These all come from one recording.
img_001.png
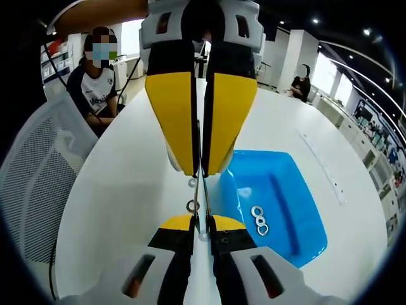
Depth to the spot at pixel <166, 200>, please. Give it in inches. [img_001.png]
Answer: 6.9in
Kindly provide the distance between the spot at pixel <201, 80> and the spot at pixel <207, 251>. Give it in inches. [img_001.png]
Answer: 28.0in
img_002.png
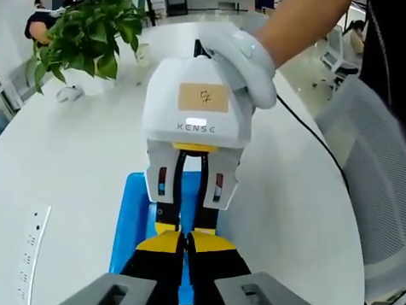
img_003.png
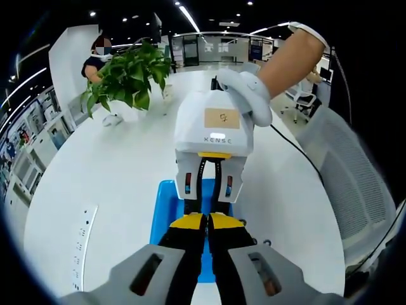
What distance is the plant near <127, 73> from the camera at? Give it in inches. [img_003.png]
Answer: 12.5in
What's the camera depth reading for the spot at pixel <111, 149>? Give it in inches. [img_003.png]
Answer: 15.3in
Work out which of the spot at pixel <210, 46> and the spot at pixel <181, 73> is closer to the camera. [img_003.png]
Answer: The spot at pixel <181, 73>
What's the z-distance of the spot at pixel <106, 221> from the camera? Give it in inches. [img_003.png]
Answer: 8.1in
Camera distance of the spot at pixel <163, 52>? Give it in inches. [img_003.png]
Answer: 46.1in
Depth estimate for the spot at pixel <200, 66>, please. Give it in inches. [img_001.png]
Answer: 32.8in
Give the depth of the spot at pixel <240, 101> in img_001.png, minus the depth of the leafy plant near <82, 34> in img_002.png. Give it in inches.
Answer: -9.0in
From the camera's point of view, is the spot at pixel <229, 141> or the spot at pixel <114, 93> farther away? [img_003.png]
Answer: The spot at pixel <114, 93>
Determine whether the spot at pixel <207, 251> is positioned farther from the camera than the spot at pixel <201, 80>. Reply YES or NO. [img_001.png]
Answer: NO
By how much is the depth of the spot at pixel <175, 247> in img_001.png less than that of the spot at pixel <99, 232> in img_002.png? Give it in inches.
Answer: 6.5in
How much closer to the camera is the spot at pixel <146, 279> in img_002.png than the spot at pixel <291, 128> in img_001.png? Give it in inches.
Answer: 12.8in
